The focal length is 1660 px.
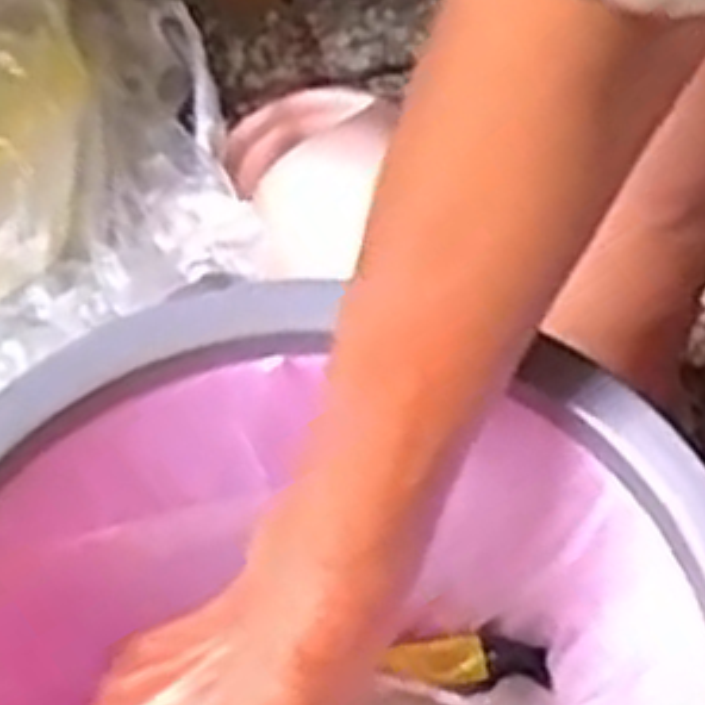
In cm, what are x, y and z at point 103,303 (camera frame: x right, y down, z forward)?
(-10.8, -2.1, 72.4)

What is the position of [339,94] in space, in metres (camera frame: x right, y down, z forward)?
(-0.007, -0.127, 0.842)

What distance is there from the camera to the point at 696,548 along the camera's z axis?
1.518 feet

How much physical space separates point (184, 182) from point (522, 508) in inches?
11.02

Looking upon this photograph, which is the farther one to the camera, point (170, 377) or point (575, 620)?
point (575, 620)

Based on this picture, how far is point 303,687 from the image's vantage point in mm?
485

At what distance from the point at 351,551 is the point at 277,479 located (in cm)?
7.6

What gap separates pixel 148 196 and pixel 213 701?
1.011ft

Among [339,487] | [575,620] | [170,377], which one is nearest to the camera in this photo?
[339,487]

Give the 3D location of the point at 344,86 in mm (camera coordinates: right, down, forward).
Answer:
(-4, -131, 846)

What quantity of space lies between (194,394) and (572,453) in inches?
4.63

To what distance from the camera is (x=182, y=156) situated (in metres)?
0.77

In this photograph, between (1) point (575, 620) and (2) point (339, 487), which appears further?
(1) point (575, 620)

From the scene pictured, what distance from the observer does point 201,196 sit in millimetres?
742

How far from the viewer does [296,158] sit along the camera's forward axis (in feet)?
2.55

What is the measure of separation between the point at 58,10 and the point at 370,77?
19.0 centimetres

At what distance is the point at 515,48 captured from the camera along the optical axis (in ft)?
1.23

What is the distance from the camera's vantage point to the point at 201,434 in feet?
1.71

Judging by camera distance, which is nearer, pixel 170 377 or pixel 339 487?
pixel 339 487

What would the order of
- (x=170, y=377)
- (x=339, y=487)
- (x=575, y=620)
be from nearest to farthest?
(x=339, y=487)
(x=170, y=377)
(x=575, y=620)

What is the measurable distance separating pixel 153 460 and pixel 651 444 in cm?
15.4

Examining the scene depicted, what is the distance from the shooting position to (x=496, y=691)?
2.128 feet

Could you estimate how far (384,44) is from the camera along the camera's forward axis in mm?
876
